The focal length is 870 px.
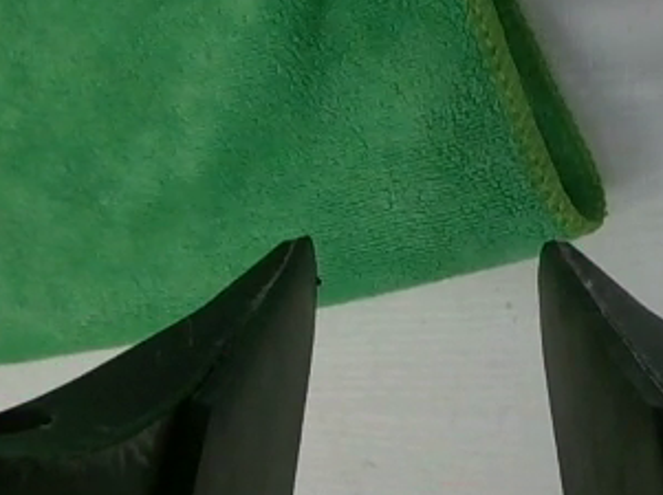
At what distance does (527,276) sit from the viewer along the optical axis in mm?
219

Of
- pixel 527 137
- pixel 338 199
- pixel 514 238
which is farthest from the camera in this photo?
pixel 338 199

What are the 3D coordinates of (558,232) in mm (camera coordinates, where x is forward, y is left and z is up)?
(192, -51, 3)

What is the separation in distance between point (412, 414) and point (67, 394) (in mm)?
187

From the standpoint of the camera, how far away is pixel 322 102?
210 millimetres

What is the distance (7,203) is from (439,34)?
0.153 m

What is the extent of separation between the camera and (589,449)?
4.05 inches

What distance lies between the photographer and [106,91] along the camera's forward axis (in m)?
0.234

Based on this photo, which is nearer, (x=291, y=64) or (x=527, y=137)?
(x=527, y=137)

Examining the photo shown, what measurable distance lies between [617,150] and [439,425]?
4.30 inches

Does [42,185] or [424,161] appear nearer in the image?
[424,161]

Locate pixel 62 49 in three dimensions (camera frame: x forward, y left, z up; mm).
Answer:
(232, 70, 52)

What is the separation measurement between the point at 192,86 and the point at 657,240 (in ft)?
0.396

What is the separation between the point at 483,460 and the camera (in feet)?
0.868

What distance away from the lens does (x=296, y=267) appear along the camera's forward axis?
0.132m

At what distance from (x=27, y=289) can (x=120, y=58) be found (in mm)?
100

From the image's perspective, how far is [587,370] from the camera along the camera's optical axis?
0.103 metres

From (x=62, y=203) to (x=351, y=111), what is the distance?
0.332ft

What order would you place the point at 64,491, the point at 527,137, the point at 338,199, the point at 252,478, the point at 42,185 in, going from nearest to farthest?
the point at 64,491 < the point at 252,478 < the point at 527,137 < the point at 338,199 < the point at 42,185

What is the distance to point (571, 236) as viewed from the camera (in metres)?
0.192

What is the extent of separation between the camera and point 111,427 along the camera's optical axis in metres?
0.074

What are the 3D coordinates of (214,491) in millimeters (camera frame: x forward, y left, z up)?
(86, 11, -23)

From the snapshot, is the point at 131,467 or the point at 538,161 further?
the point at 538,161
